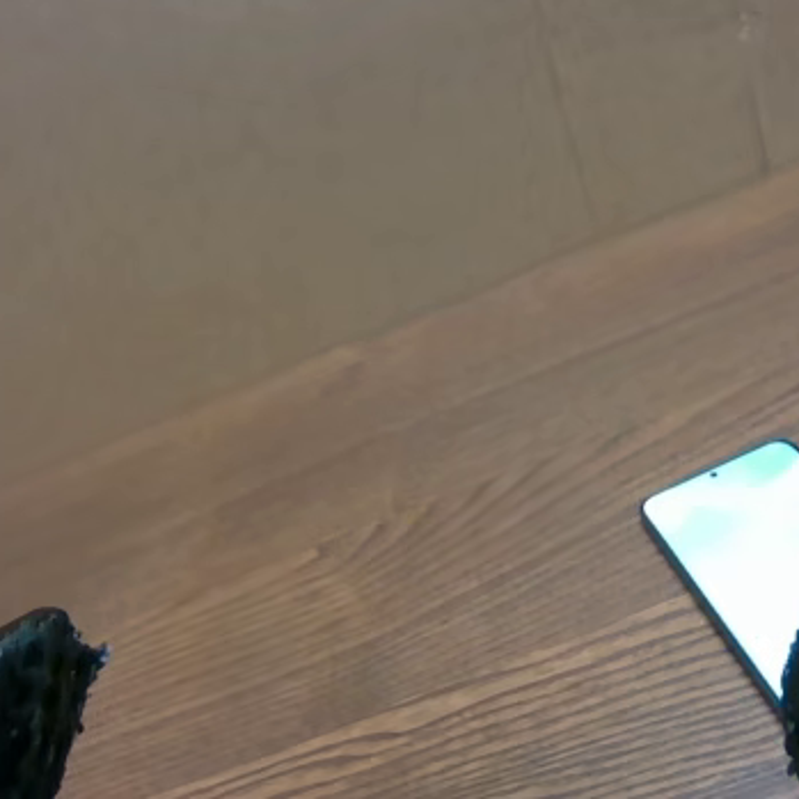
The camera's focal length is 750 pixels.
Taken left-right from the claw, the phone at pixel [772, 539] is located 13 cm to the right.
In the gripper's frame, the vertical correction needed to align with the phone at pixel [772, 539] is 11 cm down.
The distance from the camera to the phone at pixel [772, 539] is 29 cm.
